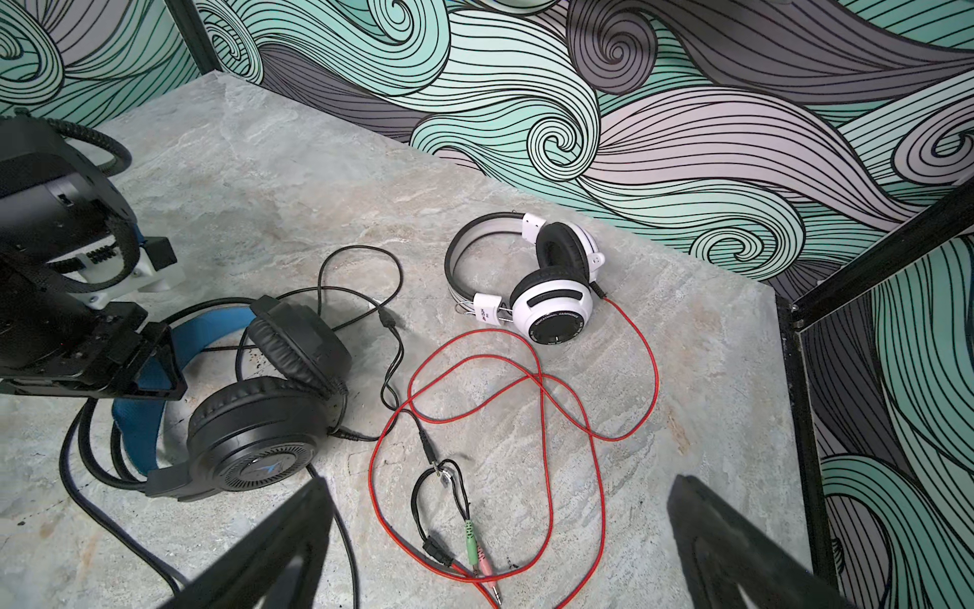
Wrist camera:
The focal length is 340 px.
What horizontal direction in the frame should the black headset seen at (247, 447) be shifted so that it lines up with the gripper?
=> right
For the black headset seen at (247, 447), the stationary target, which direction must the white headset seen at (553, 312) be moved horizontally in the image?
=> left
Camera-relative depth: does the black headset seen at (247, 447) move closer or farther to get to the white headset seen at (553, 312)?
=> farther
